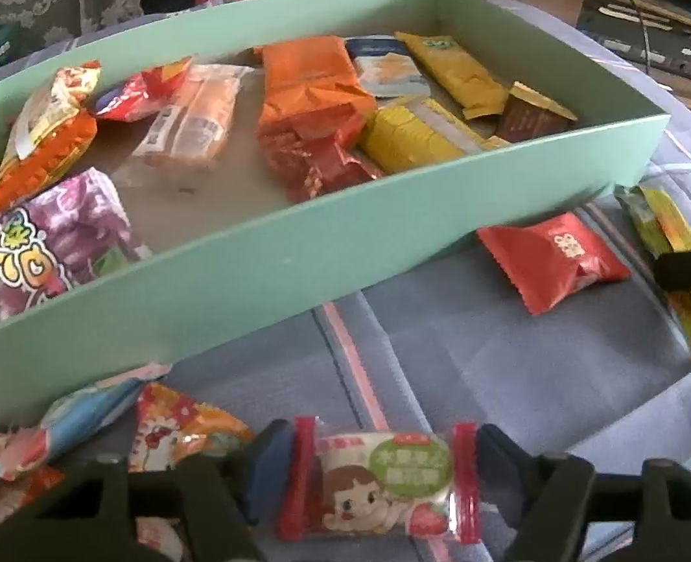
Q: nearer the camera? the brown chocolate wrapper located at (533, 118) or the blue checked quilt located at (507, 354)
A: The blue checked quilt.
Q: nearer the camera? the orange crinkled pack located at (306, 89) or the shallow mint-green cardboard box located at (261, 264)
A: The shallow mint-green cardboard box.
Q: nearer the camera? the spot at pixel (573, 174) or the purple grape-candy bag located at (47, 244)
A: The purple grape-candy bag located at (47, 244).
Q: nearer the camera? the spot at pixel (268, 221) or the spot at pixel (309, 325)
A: The spot at pixel (268, 221).
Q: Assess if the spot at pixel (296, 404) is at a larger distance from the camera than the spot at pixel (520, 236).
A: No.
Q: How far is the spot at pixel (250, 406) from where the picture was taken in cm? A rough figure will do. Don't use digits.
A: Seventeen centimetres.
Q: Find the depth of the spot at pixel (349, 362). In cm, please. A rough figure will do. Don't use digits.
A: Nineteen centimetres.
